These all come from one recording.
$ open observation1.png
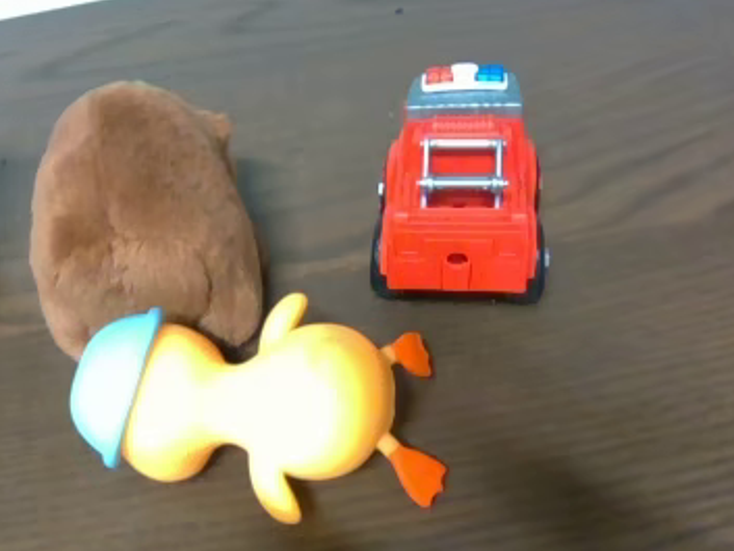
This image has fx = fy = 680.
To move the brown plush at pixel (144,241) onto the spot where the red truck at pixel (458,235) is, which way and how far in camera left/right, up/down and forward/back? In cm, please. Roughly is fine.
right by 11 cm / up by 0 cm / forward by 0 cm

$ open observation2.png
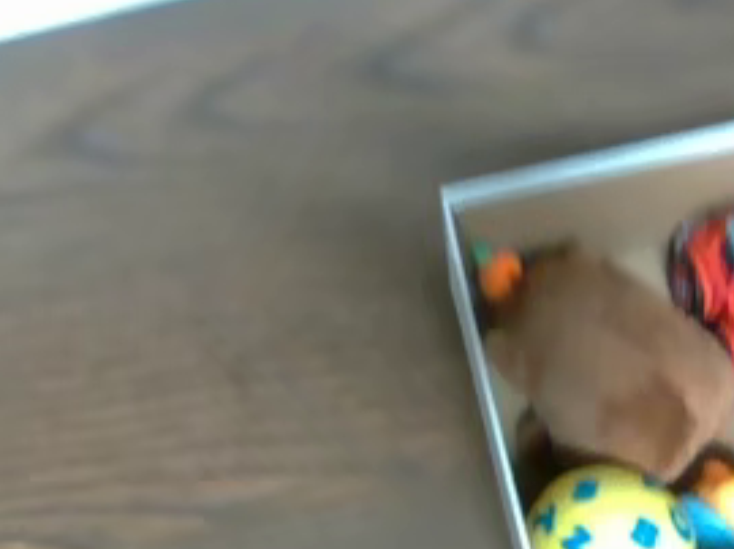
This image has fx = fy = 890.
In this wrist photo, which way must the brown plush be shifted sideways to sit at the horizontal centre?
left

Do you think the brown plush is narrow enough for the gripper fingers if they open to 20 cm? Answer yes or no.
yes

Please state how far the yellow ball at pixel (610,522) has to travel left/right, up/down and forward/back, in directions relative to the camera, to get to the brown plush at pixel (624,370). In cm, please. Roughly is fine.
right by 1 cm / up by 5 cm / forward by 2 cm

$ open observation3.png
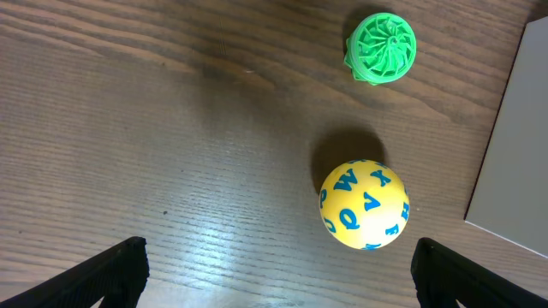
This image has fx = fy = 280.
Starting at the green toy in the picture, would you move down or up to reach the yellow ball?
down

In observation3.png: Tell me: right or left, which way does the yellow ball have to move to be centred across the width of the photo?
left

